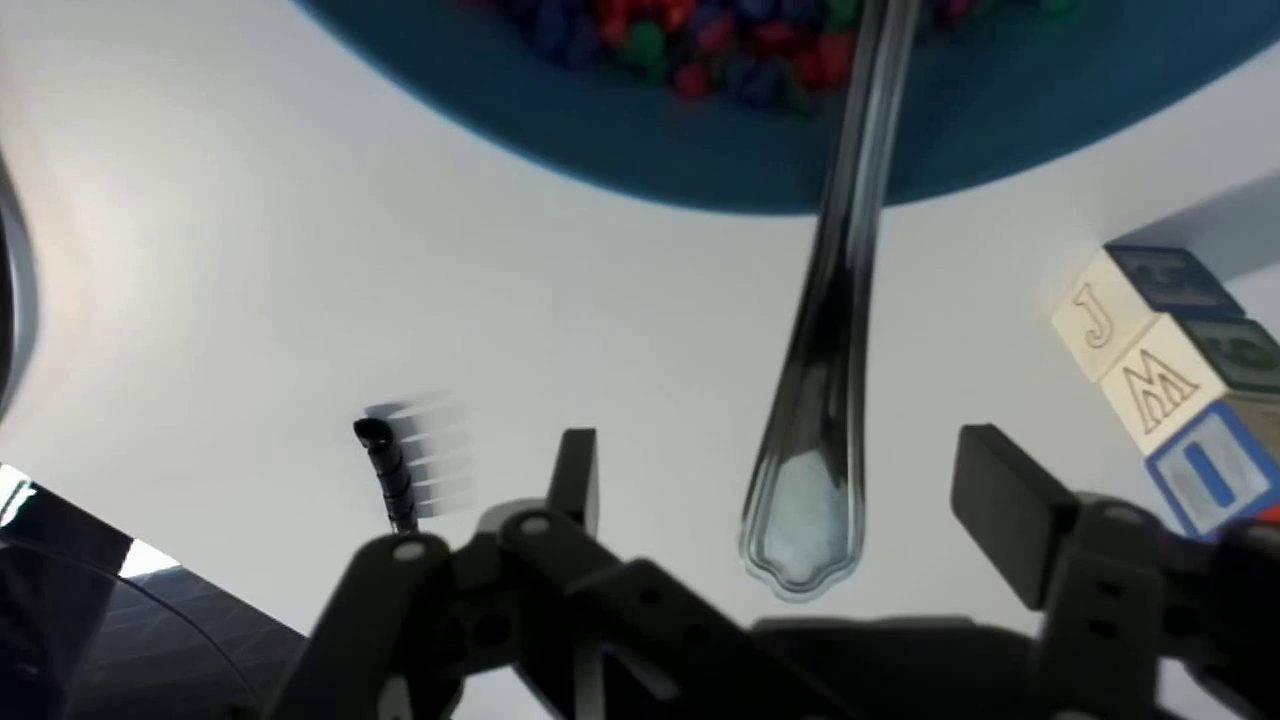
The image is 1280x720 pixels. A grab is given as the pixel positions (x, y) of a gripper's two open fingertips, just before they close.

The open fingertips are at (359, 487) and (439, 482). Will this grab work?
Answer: Yes

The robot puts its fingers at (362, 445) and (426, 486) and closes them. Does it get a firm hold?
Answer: No

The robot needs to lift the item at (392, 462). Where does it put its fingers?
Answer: [[351, 467], [437, 461]]

